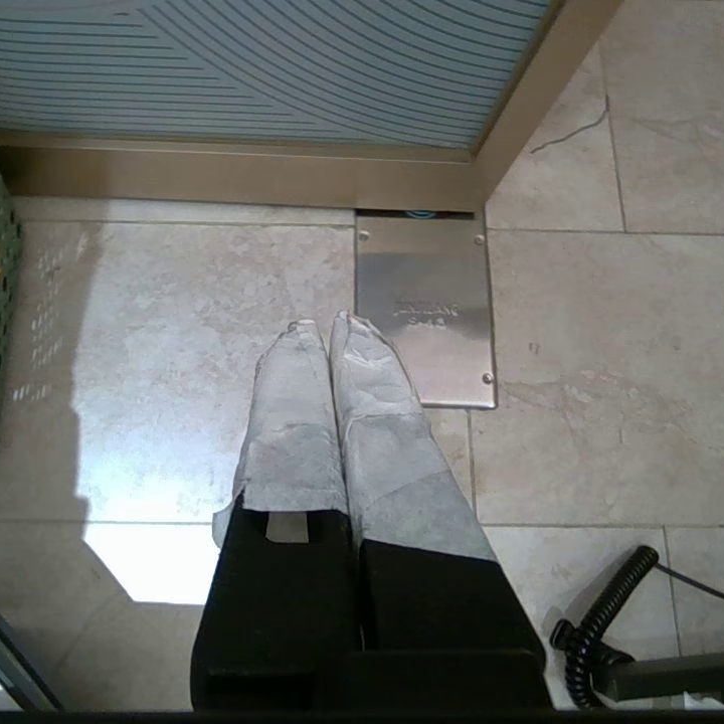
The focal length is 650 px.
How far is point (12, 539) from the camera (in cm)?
65.6
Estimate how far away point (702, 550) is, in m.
0.654
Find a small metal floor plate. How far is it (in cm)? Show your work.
Position in the image: (427, 303)
Endpoints: (416, 211), (429, 406)
Size in pixels = √((429 − 416)² + (406 − 211)²) = 195 px
Physical size ≈ 22.3 cm
Distance from the camera = focal length × physical size ÷ size in pixels = 650 × 22.3 ÷ 195 = 74.3 cm
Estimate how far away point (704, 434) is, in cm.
68.5
